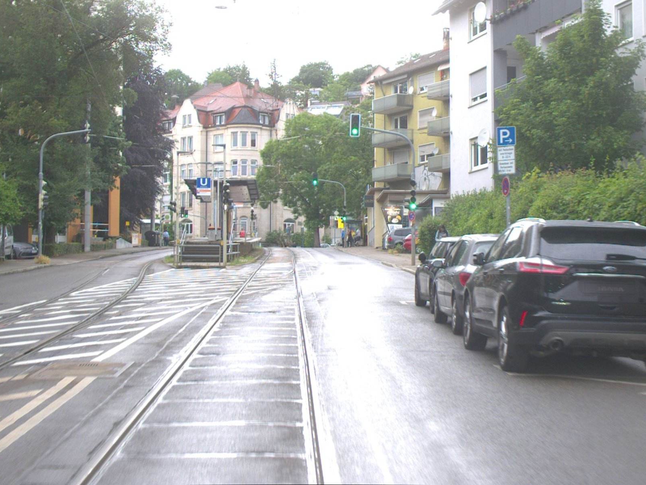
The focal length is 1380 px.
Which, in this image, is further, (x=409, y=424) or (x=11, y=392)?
(x=11, y=392)

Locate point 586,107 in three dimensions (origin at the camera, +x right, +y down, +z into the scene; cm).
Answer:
(783, -399, 4135)

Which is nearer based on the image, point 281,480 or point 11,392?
point 281,480

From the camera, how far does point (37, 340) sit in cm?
1889

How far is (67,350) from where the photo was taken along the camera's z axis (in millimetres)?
17545

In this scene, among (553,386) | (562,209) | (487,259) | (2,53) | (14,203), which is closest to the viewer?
(553,386)

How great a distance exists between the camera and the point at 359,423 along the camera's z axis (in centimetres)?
1130

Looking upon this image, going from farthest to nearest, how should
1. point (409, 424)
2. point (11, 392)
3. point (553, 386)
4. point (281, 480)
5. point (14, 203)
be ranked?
1. point (14, 203)
2. point (553, 386)
3. point (11, 392)
4. point (409, 424)
5. point (281, 480)

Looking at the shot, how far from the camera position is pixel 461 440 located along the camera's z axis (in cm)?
1024

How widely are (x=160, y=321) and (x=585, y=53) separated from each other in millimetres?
23226

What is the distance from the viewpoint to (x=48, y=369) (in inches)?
591

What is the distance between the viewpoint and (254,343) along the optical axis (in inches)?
734

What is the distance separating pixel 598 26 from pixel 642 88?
2.45m

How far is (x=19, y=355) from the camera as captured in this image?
55.2 feet

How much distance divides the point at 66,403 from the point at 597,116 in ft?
106

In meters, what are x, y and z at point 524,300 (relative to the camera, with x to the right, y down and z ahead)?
(2.13, 0.61, 14.71)

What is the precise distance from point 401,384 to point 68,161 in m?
61.3

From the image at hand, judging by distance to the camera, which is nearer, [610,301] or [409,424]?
[409,424]

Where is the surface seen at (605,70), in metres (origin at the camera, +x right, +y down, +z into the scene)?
(8.67, -5.23, 42.59)

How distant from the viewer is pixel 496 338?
17803 mm

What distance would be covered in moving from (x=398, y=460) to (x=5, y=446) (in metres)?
2.86

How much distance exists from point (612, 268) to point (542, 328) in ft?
3.18

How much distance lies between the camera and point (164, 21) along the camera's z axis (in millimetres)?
73781
